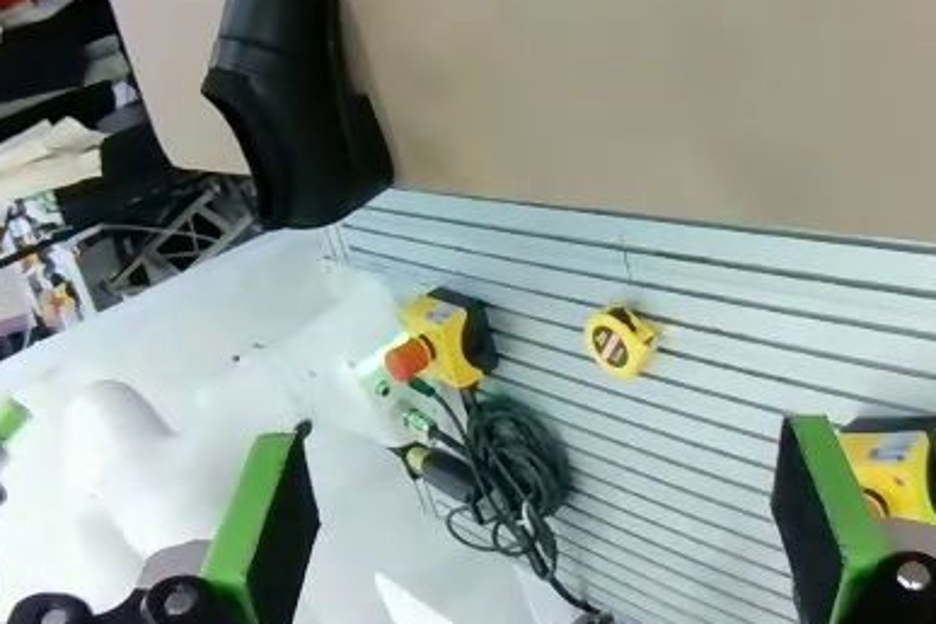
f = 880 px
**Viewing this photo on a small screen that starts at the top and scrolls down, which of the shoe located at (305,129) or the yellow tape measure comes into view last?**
The yellow tape measure.

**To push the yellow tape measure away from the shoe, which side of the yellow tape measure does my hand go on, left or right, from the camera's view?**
Left.

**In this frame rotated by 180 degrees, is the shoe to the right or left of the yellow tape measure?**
Right.

